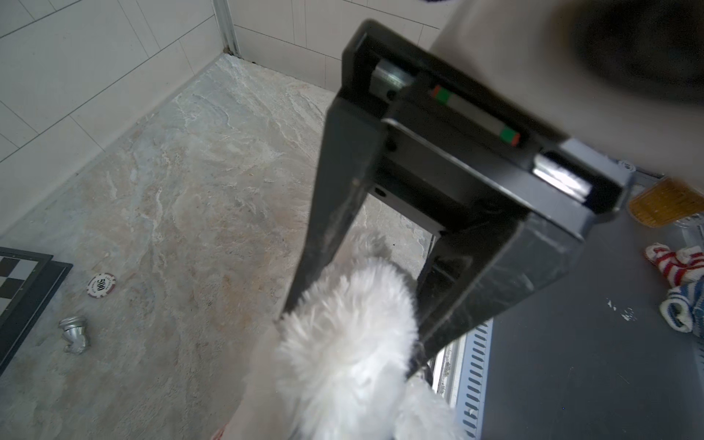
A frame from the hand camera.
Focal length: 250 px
Q1. So how far away from us is the surface at column 461, row 179 in this picture in cm?
A1. ~7.8 cm

Q2. Measure the surface at column 461, row 179 to the surface at column 467, row 119, straight line. (Unit: cm)
A2. ~1.7 cm

Q3. How far away from the viewer does the surface at column 212, row 118 sit in cm?
A3. ~60.7 cm

Q4. I'd like to know which is nearer the camera: the surface at column 86, row 66 or the surface at column 480, row 156.
A4. the surface at column 480, row 156

